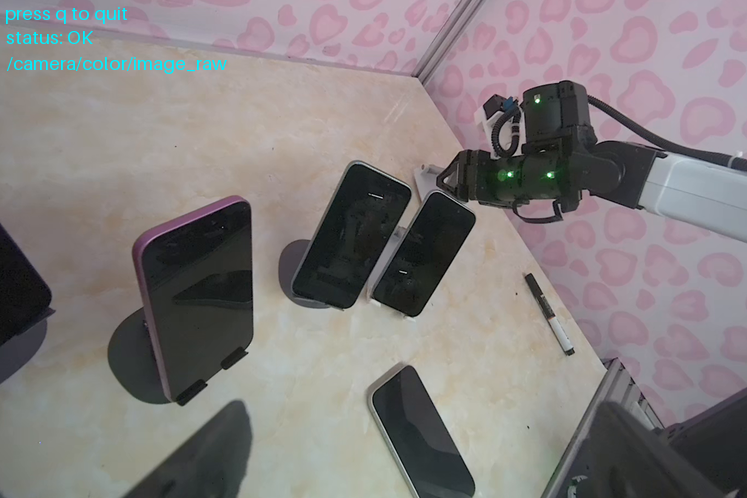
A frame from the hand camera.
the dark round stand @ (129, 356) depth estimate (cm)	30
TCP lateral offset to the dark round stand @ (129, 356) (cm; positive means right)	-23
